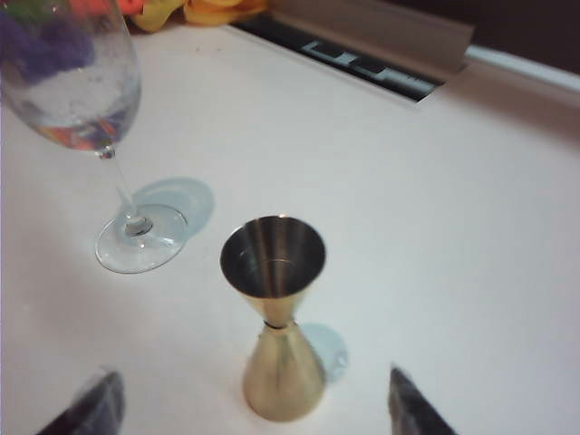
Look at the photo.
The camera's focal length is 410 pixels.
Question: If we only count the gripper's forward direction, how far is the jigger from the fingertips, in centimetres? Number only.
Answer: 8.2

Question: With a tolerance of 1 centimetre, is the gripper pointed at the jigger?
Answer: no

